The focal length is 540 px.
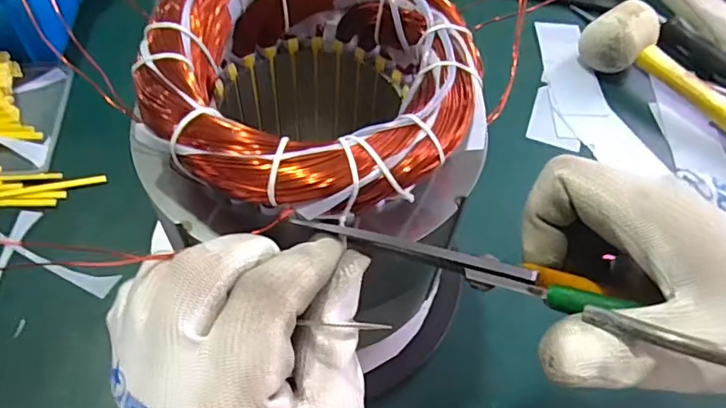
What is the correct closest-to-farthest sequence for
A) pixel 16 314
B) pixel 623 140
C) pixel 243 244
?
pixel 243 244
pixel 16 314
pixel 623 140

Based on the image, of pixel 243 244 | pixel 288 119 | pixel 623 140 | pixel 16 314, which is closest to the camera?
pixel 243 244

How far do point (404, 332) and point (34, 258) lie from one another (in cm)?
25.3

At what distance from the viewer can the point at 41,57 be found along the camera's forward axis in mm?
449

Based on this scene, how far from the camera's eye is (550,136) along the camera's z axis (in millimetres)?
451

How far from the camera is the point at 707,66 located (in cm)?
50.3

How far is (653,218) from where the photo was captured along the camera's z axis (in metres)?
0.182

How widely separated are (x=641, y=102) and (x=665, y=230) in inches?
13.76

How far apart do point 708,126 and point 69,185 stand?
20.32 inches

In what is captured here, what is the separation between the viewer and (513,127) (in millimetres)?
456

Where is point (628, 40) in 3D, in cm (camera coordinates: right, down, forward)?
(22.2, -13.6, 46.1)

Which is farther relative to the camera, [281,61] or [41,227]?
[41,227]

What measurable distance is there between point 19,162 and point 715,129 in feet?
1.824

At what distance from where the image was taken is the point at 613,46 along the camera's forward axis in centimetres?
46.8

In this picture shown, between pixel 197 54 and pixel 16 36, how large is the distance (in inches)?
12.29

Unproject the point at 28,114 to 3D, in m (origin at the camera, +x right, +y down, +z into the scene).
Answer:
(-0.264, -0.069, 0.419)

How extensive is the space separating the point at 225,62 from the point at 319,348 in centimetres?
14.6

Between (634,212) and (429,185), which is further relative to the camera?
(429,185)

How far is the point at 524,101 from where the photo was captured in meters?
0.473

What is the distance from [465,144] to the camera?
0.204 metres

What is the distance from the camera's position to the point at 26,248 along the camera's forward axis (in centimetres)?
35.9

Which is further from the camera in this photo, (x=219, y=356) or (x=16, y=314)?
(x=16, y=314)

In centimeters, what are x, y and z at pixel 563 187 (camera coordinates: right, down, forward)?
(7.4, -0.6, 20.0)
